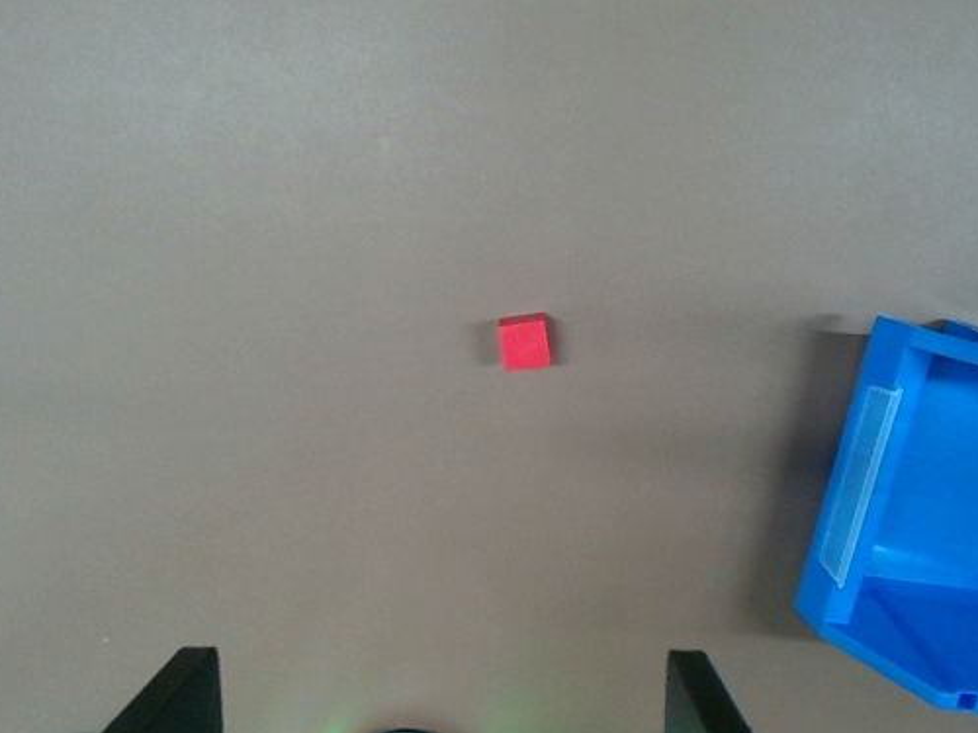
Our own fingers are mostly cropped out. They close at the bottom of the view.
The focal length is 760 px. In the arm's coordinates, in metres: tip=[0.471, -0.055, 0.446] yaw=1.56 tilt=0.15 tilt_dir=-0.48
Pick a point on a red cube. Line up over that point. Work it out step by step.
Red cube: at (523, 335)
Spot straight below the gripper: (516, 372)
Gap right in the picture ≈ 0.006 m
Gap up in the picture ≈ 0.028 m
Picture right, in the arm's axes = (cos(yaw), sin(yaw)) = (cos(1.56), sin(1.56)) = (0.011, 1.000)
Picture up, in the arm's axes = (-sin(yaw), cos(yaw)) = (-1.000, 0.011)
Move = gap right × picture right + gap up × picture up = 0.006 × (0.011, 1.000) + 0.028 × (-1.000, 0.011) = (-0.028, 0.006) m
Target = tip + move = (0.471, -0.055) + (-0.028, 0.006) = (0.443, -0.049) m
Length of the move = √((-0.028)² + 0.006²) = 0.029 m
Lined up before moving (within 0.02 m)? 0.029 ≥ 0.02, so no
